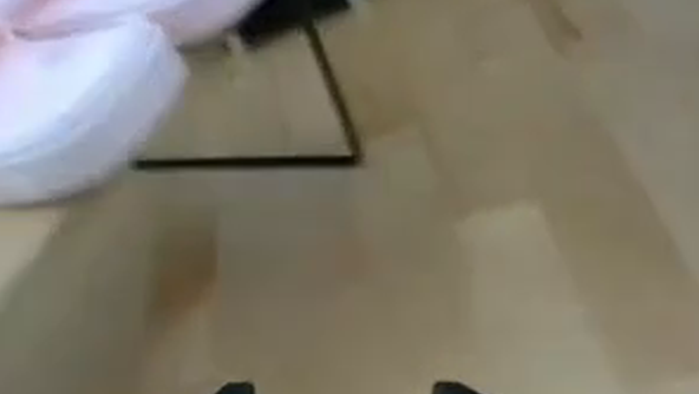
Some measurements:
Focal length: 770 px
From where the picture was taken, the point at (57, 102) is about 29 centimetres away.
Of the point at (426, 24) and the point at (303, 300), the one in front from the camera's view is the point at (303, 300).
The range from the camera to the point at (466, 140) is 48 centimetres.
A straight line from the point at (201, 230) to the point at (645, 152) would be 27 centimetres long.
